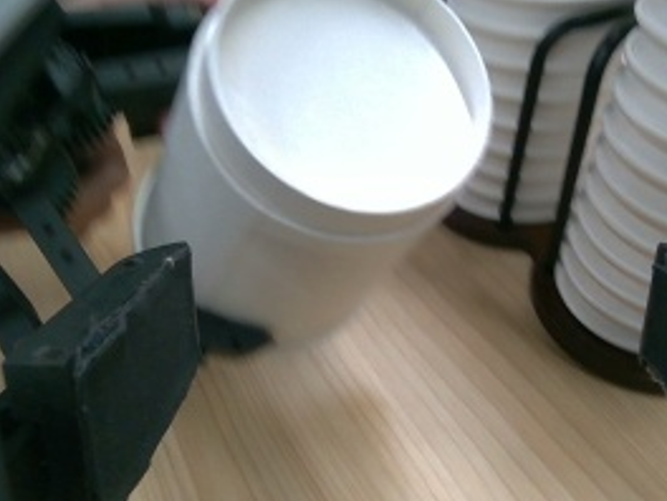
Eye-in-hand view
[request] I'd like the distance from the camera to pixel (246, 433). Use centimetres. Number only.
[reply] 23.7
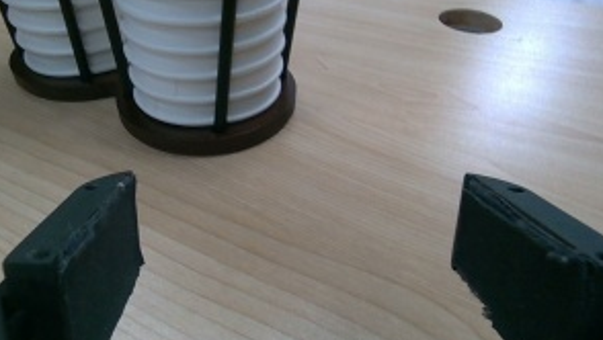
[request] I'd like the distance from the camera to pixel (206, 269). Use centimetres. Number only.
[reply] 18.4
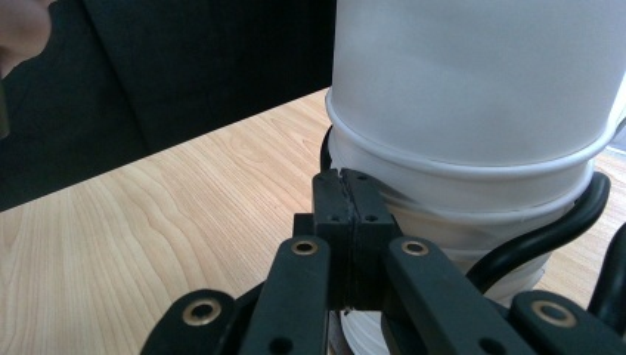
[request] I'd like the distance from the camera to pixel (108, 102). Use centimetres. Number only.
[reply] 96.5
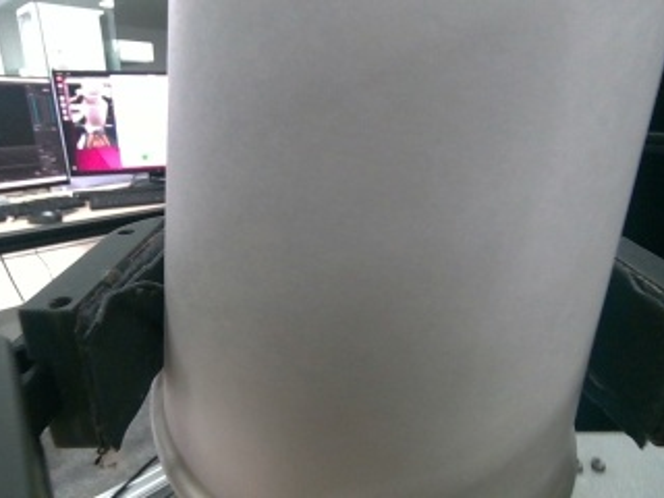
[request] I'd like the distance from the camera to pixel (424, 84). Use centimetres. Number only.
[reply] 4.7
